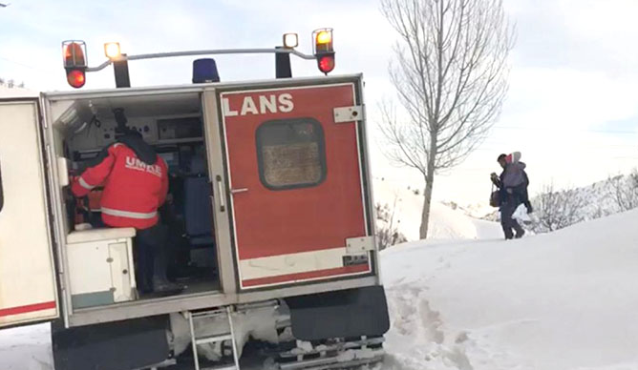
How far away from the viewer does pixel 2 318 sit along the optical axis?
4706mm

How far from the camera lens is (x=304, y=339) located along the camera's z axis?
18.3 feet

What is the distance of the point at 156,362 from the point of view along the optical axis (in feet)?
17.2

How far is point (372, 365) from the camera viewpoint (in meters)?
5.85

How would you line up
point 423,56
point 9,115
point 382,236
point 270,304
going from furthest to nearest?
point 382,236
point 423,56
point 270,304
point 9,115

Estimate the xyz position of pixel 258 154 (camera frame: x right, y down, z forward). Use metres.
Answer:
(-0.53, -0.27, 5.32)

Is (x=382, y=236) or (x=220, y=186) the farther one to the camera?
(x=382, y=236)

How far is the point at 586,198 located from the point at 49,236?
25035 millimetres

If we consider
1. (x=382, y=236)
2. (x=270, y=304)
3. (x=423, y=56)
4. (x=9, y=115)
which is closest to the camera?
(x=9, y=115)

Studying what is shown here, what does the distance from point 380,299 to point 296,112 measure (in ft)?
6.33

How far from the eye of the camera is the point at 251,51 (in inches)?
232

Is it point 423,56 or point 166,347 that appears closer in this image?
point 166,347

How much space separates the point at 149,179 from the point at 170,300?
1186 millimetres

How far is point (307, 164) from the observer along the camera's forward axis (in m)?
5.44

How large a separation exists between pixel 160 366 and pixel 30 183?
200 centimetres

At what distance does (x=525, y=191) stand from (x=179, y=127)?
6.67 metres

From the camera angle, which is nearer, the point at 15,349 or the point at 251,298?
the point at 251,298

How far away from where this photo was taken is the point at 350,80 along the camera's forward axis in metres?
5.48

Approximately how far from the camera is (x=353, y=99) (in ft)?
18.0

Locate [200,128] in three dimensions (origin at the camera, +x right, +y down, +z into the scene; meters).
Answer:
(-1.43, -0.69, 7.38)

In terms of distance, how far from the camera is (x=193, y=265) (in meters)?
7.33

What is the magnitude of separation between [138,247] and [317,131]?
2084 mm

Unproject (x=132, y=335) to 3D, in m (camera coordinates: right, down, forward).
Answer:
(-1.61, 1.30, 5.24)
